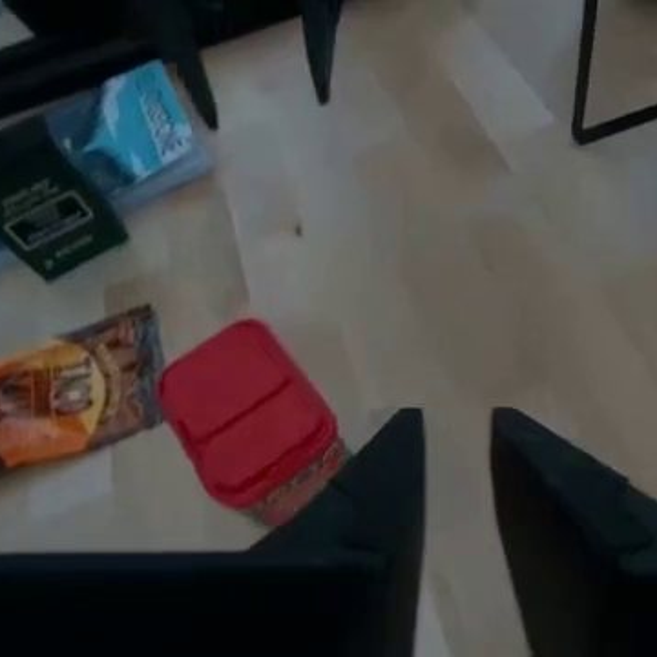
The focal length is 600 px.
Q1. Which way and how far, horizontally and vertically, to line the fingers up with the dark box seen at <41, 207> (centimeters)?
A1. left 21.6 cm, up 0.3 cm

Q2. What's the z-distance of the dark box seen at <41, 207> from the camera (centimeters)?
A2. 33.7 cm

